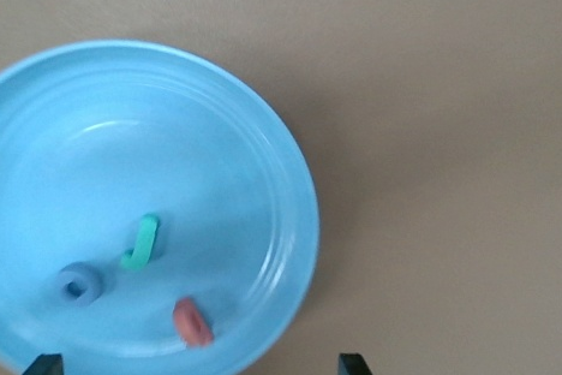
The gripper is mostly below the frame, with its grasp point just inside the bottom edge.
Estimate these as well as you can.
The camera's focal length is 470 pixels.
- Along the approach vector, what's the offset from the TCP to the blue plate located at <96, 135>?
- 8.5 cm.
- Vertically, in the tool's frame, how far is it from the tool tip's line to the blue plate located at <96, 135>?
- Up by 8.3 cm.
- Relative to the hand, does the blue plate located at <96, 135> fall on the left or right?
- Left.
